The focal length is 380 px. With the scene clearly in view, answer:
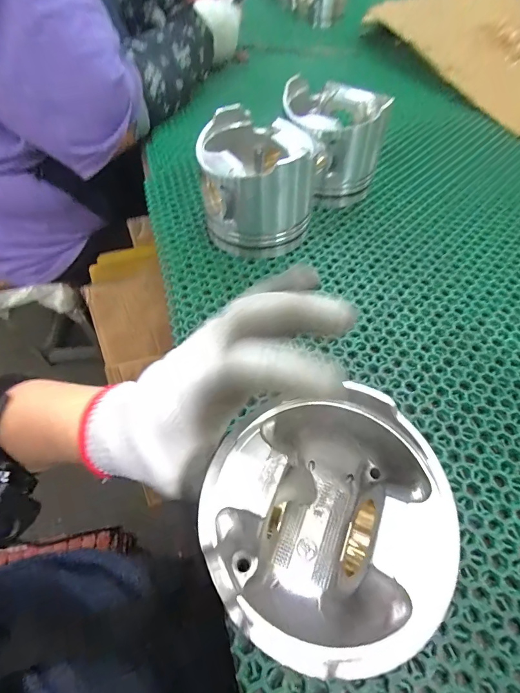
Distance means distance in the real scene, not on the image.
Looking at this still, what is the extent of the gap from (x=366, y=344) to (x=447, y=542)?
0.183 metres

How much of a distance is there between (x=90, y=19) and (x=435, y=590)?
616 mm

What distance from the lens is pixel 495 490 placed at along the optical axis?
0.826 ft

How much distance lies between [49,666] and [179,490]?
17.3cm

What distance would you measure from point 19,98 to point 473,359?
23.13 inches

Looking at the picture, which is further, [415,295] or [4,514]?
[415,295]

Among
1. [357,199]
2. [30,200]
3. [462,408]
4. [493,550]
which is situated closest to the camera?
[493,550]

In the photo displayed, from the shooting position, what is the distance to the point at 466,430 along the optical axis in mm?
277

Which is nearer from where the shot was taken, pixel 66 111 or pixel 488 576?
pixel 488 576

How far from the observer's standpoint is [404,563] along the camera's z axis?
0.157 metres

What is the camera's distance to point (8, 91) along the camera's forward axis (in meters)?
0.454

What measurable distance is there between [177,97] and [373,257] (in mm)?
387

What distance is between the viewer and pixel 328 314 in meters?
0.162

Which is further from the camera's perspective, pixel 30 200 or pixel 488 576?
pixel 30 200

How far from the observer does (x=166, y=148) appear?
508 mm

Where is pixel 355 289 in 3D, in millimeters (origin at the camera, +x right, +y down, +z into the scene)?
(91, -55, 360)

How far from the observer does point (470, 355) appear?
0.315 m

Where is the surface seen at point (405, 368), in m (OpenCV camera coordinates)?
(0.119, 0.018, 0.308)

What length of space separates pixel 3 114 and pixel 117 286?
310 mm

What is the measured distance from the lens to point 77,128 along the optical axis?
0.474 metres

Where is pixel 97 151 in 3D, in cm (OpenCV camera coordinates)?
(-21.7, -25.9, 50.1)

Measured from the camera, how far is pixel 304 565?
0.665 feet

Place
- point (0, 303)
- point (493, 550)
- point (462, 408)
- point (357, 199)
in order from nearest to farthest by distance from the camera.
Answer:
point (493, 550) < point (462, 408) < point (357, 199) < point (0, 303)
